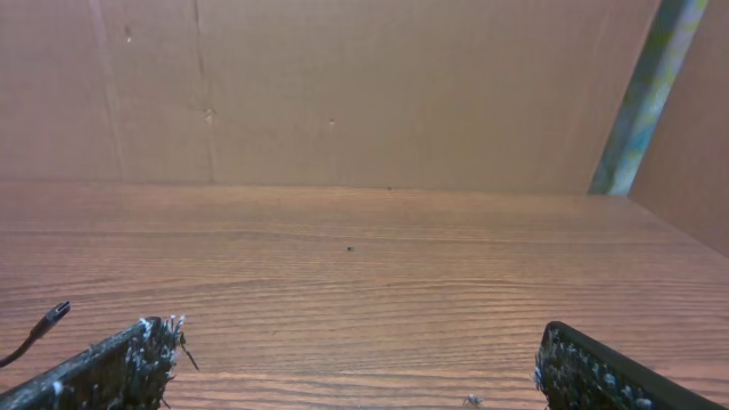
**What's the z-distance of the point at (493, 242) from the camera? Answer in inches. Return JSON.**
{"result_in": 19.4}

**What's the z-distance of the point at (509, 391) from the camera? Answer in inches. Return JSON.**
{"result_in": 11.4}

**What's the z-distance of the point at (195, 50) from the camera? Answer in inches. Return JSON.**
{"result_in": 21.0}

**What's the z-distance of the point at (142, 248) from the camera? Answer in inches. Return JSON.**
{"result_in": 17.3}

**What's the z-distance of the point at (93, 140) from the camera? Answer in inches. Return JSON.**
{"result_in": 22.7}

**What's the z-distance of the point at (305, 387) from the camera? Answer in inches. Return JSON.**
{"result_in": 11.2}

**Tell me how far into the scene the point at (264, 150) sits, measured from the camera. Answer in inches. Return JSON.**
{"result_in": 23.6}

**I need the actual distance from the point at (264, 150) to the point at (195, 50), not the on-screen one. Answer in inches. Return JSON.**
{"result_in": 6.8}

